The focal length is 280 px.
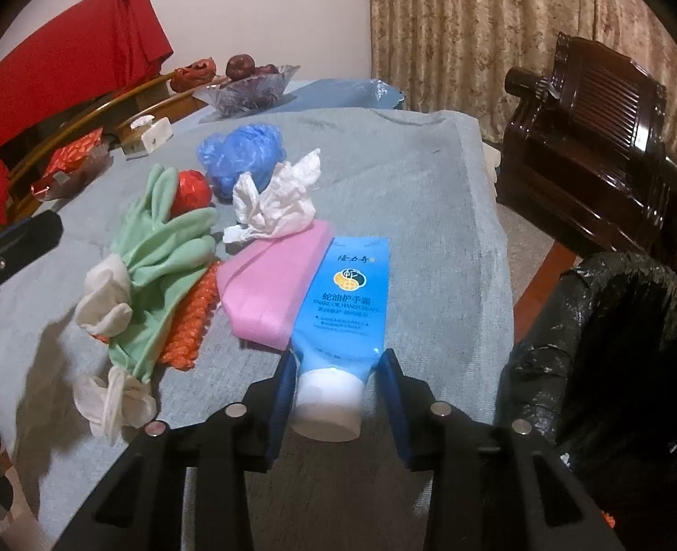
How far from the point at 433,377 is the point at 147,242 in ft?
0.53

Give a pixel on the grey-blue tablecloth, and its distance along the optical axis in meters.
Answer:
(405, 168), 0.252 meters

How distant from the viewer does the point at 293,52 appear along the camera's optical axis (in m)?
1.48

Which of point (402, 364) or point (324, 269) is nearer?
point (402, 364)

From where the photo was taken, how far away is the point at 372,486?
8.8cm

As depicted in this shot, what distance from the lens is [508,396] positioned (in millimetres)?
88

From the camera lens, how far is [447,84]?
159.7 cm

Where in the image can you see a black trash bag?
(609, 322)

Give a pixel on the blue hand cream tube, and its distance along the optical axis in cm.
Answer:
[347,294], 13.9 cm

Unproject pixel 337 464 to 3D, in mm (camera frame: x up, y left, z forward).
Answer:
(-78, 0, 96)

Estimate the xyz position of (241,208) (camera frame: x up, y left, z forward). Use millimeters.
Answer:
(43, 61, 165)

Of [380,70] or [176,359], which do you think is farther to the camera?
[380,70]

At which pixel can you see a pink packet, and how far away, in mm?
[272, 285], 136 mm

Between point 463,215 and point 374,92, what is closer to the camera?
point 463,215

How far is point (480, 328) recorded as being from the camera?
0.11m

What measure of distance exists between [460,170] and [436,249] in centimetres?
9.0

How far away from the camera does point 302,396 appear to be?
99 millimetres

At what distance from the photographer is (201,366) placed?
0.13 meters

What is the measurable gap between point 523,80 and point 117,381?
1.27 m

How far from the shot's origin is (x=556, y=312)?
0.10m

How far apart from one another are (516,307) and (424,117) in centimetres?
65.8
